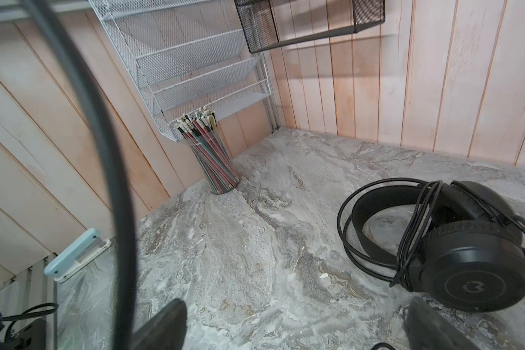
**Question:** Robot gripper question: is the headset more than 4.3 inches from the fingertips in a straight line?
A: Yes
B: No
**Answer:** A

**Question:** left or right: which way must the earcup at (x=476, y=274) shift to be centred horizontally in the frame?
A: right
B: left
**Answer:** B

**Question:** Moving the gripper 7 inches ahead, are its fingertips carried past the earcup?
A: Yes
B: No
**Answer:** A

